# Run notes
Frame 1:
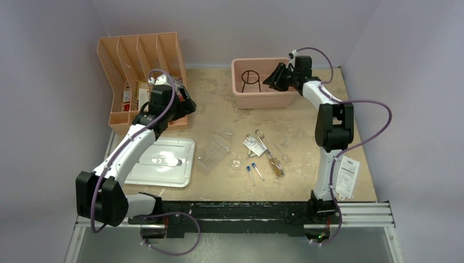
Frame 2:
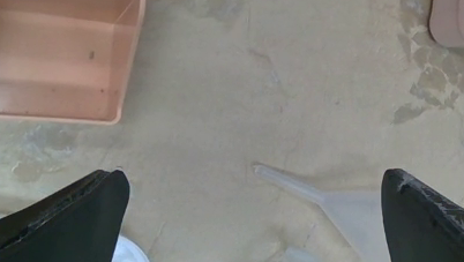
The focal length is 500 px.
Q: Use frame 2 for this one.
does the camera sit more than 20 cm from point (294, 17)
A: yes
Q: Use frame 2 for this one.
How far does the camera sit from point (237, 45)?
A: Somewhere near 33.2 cm.
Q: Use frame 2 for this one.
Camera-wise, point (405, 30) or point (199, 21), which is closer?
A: point (199, 21)
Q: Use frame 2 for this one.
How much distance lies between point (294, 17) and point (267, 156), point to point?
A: About 10.0 cm, straight-line.
